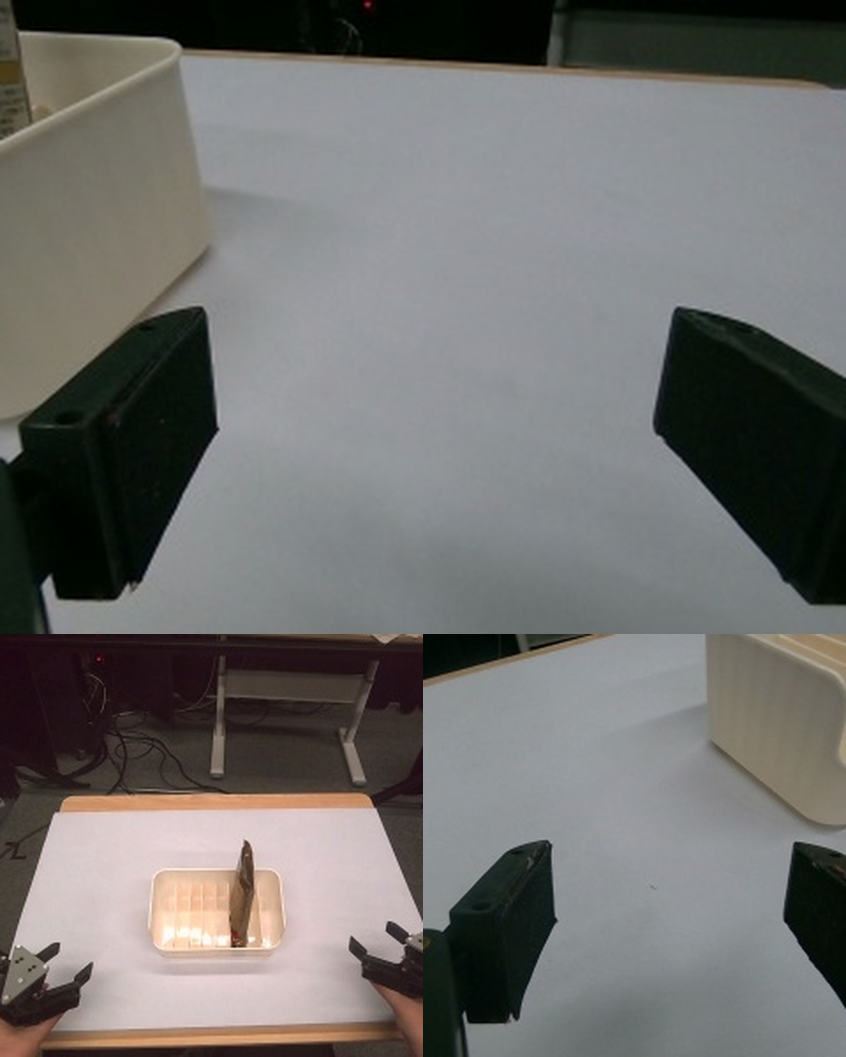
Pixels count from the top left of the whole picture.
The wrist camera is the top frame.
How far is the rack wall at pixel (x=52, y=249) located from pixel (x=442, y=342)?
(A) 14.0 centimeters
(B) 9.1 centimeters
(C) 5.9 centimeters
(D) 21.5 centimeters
A
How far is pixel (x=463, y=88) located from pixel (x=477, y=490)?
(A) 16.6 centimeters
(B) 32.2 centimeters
B
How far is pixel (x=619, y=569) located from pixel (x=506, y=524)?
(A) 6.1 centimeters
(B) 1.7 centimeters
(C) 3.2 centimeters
C
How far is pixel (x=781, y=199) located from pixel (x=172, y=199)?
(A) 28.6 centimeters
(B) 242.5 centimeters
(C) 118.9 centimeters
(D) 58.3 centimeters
A
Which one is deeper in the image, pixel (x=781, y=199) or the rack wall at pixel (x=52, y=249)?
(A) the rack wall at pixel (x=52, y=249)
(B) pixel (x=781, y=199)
B
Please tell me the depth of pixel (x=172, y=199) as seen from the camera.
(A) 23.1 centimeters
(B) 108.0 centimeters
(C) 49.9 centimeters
A
